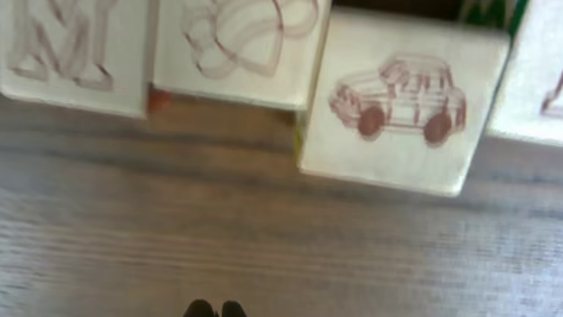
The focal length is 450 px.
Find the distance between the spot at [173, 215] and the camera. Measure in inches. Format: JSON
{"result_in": 4.9}

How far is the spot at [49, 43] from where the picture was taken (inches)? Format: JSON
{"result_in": 3.1}

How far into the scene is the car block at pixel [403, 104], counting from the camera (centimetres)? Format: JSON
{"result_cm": 8.5}

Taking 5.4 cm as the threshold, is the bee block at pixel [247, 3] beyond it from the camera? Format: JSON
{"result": true}

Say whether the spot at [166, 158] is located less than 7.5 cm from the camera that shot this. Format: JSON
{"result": false}

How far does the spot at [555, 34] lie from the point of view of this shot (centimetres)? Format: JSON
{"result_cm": 8.2}

